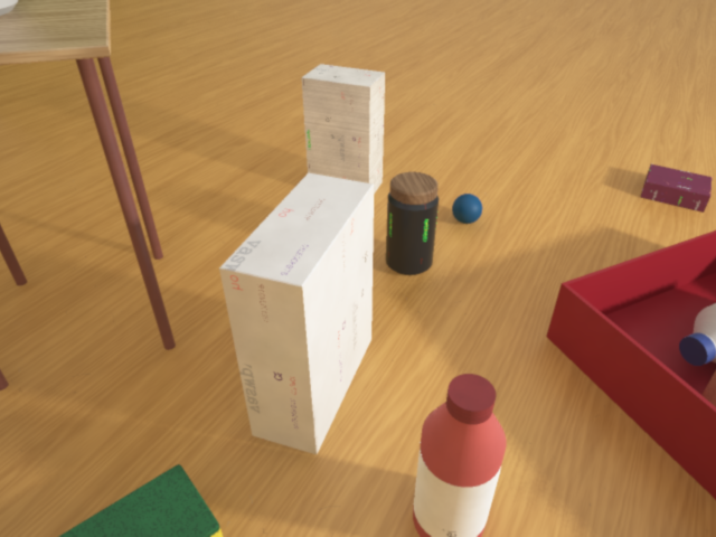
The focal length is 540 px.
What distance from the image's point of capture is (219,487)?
450mm

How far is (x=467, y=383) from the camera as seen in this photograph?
0.341 metres

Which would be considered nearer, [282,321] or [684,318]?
[282,321]

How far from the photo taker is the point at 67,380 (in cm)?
54.2

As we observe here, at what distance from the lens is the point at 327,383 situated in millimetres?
458

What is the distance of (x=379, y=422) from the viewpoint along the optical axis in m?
0.498

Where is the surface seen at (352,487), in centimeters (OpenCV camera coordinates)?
(-0.4, 18.0, 44.7)

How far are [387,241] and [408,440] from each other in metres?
0.258

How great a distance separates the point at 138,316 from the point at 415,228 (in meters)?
0.326

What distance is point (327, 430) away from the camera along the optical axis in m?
0.488

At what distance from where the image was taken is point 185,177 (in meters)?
0.877

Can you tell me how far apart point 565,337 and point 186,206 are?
0.553m

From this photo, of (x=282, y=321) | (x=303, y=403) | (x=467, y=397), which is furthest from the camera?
(x=303, y=403)

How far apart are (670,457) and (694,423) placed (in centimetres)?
5.0

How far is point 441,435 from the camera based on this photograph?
0.346 meters

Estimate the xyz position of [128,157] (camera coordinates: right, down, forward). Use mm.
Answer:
(-254, -123, 616)
